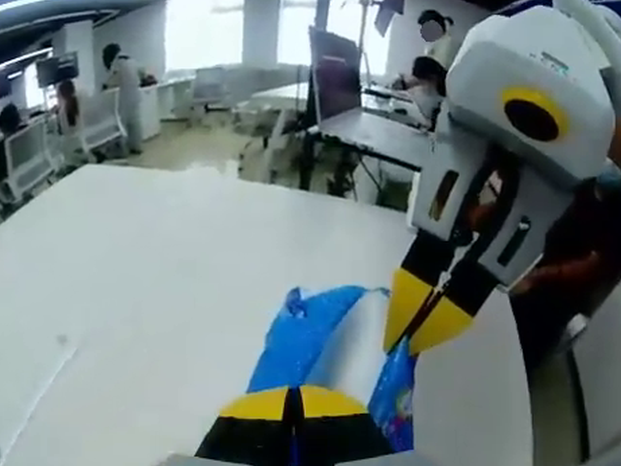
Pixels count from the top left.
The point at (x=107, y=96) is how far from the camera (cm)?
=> 196.2 cm
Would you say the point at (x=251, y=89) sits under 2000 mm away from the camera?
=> no
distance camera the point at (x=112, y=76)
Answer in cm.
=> 215.9 cm
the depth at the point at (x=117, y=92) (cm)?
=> 205.2 cm
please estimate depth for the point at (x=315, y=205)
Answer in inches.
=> 21.8 in
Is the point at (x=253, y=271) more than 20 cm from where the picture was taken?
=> yes
